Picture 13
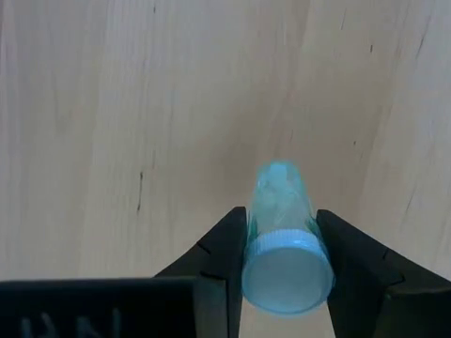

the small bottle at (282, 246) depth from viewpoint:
7.6 centimetres
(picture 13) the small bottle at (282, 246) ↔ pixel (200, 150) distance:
8.8 centimetres
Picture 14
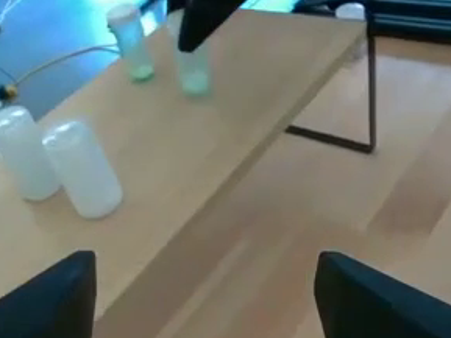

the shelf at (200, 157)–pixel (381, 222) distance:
20.3 centimetres
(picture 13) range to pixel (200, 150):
15.5 centimetres
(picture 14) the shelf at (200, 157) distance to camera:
34.8 centimetres
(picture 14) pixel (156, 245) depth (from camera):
29.5 centimetres
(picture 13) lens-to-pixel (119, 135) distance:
15.7 centimetres
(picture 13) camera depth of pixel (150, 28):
14.7 centimetres
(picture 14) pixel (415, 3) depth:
71.6 centimetres
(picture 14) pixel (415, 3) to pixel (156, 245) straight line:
57.4 centimetres
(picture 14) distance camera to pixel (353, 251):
44.8 centimetres
